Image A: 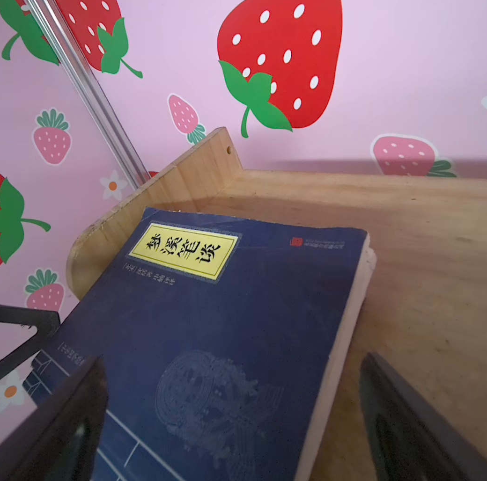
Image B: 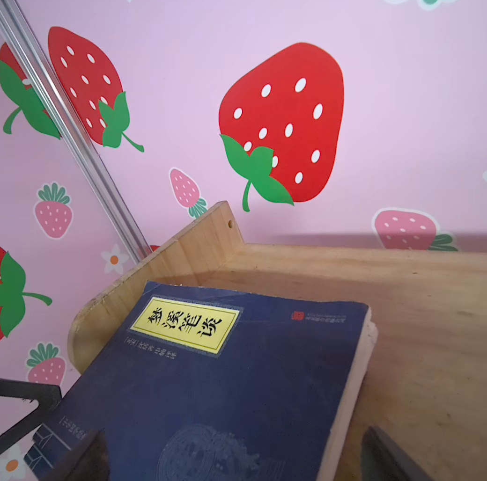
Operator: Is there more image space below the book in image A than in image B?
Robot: yes
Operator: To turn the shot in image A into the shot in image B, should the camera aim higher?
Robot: yes
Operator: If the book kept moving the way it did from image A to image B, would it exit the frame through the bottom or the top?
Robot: the bottom
